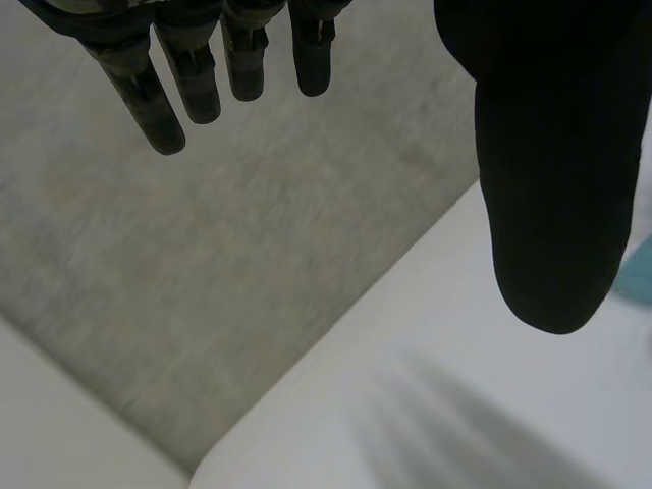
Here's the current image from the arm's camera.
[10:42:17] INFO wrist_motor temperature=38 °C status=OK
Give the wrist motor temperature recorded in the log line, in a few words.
38 °C

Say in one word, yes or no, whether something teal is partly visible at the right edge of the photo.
Yes

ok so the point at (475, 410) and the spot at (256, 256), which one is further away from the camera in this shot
The spot at (256, 256)

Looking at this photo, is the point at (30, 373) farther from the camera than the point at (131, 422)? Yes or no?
No

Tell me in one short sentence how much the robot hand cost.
I can't tell the robot hand's price from the photo.

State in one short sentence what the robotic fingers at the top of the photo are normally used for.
They are normally used for grasping and holding objects.

